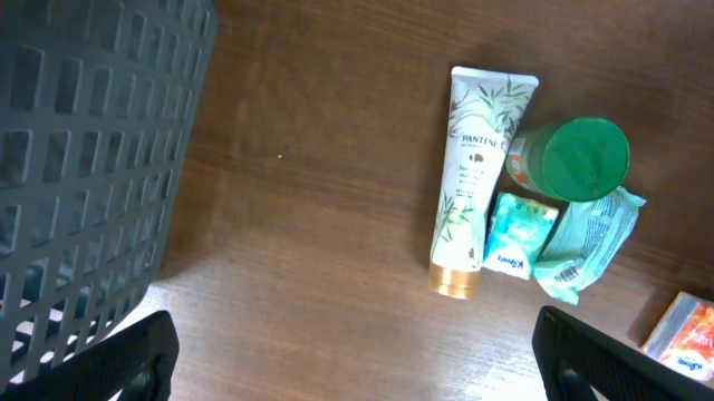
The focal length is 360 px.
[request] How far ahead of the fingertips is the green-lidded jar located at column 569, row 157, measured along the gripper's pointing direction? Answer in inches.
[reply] 7.5 in.
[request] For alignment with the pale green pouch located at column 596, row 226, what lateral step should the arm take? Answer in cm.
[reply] Right by 21.8 cm.
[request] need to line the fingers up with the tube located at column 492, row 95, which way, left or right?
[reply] Right.
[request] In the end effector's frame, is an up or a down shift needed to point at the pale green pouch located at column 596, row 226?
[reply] Down.
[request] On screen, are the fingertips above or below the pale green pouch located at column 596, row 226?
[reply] Below.
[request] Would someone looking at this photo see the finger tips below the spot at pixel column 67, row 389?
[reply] No.
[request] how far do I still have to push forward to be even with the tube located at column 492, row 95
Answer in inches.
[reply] 10.4 in.
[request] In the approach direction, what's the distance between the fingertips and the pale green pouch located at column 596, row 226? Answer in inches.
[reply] 8.5 in.
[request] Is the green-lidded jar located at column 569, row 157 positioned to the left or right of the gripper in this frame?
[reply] Right.
